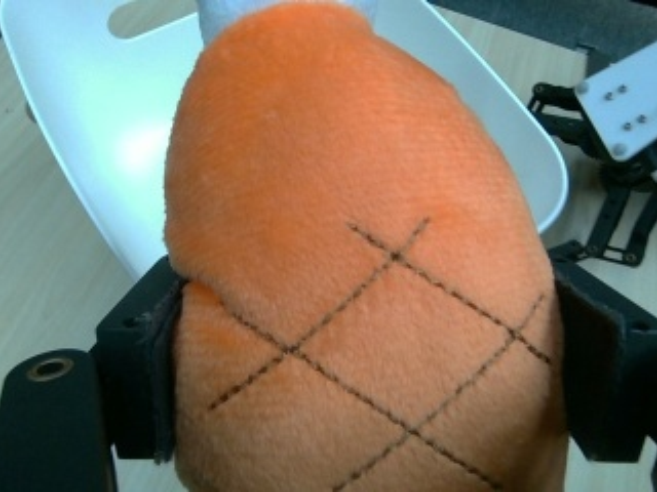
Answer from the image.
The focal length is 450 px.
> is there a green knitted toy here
no
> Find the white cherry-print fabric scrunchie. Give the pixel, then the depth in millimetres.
not in the image
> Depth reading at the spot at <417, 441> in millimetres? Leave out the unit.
60
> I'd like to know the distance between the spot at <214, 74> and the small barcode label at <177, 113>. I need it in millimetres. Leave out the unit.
small barcode label not visible
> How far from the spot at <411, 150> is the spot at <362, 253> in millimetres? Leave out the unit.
16
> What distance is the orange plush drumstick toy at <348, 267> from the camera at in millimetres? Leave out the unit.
59
